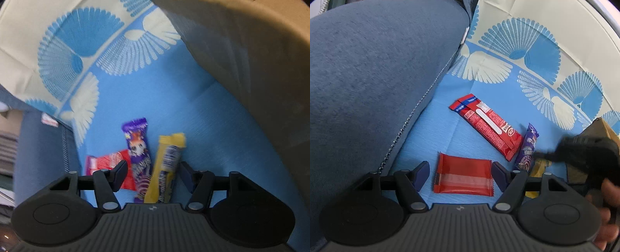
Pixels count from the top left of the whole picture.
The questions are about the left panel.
1. Tell me how far into the scene the yellow bar seen at (167,171) sits, measured from the camera.
Looks like 0.145 meters.
2. depth check: the point at (202,72) beyond the point at (205,47)? (Y/N)
Y
3. Is it more than 0.29 meters from the camera to the point at (257,158)? (Y/N)
N
4. Depth of the point at (206,56) from the viewer?
The point at (206,56) sits about 0.123 meters away.
5. Quick one: the point at (91,37) or the point at (134,112), which is farther out from the camera?
The point at (91,37), I'd say.
6. What distance is the point at (124,197) from the camera at?
0.201 meters from the camera.
